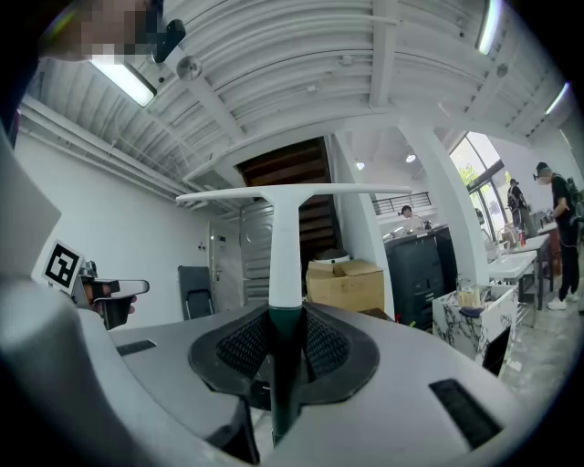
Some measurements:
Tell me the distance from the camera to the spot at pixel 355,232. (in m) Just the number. 1.63
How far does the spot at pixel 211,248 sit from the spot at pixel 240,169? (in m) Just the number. 1.72
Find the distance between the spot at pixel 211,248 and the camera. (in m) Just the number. 2.59
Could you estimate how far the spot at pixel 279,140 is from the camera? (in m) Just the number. 1.44
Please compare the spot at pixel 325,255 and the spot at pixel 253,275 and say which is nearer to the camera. spot at pixel 253,275
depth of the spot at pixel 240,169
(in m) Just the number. 1.85
